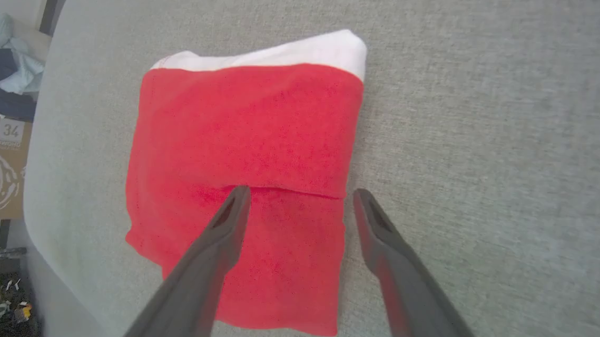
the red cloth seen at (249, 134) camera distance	13 cm.
